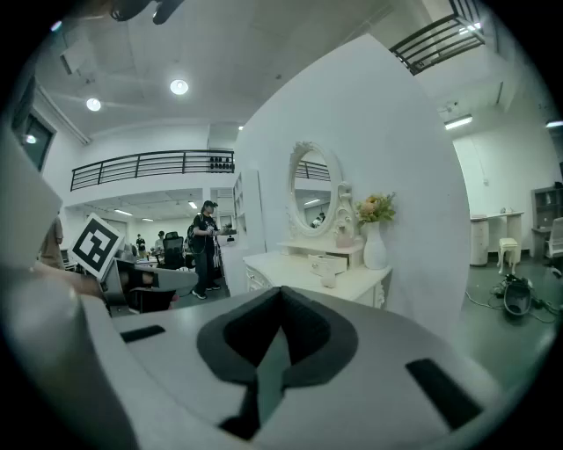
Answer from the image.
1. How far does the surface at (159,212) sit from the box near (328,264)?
5.44 meters
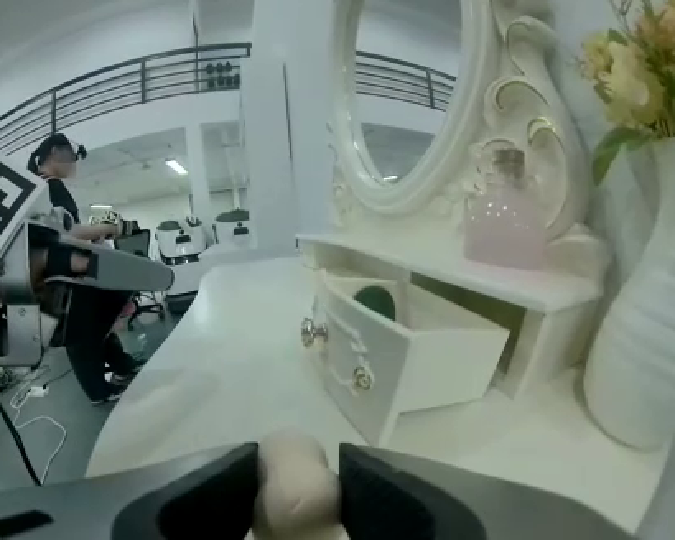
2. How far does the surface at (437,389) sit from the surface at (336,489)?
0.10 meters
